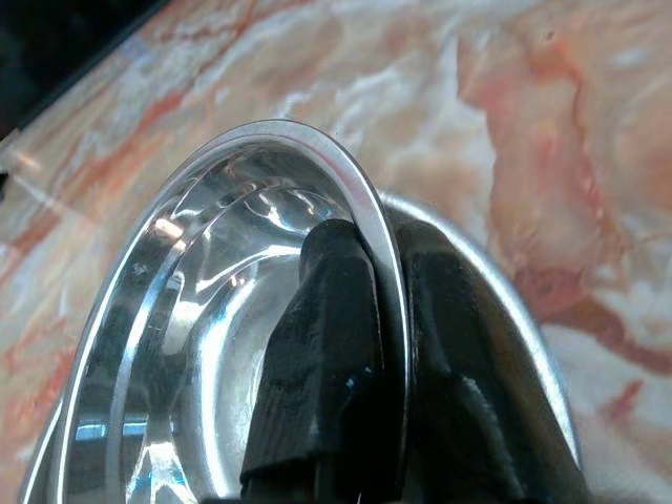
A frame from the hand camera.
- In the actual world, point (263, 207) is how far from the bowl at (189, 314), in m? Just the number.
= 0.053
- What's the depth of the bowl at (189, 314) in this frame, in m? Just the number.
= 0.167
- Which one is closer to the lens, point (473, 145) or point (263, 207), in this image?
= point (263, 207)
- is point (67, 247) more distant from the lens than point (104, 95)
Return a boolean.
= false
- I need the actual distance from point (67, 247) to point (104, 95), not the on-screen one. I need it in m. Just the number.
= 0.341
